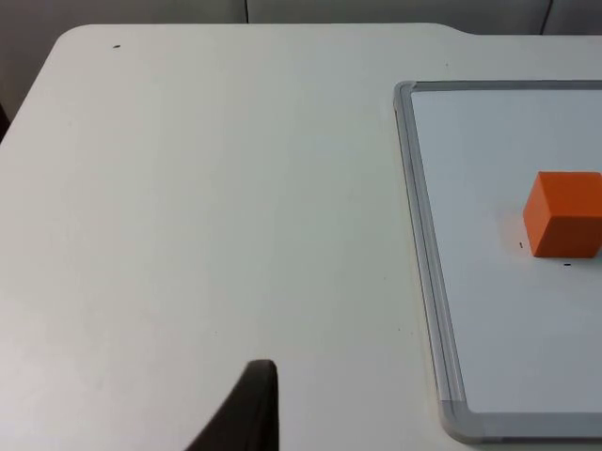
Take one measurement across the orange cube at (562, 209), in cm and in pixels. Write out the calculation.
Real span ~ 7.0 cm
Endpoints: (562, 171), (562, 257)
Span in pixels = 257 - 171 = 86 px
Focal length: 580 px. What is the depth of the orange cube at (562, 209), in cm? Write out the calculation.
Distance from the camera = focal length * real span / span in pixels = 580 * 7.0 / 86 = 47.2 cm
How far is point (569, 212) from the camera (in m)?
0.438
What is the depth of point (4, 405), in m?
0.403
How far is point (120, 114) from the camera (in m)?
0.622
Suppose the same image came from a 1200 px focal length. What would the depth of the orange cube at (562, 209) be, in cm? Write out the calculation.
Distance from the camera = focal length * real span / span in pixels = 1200 * 7.0 / 86 = 97.7 cm
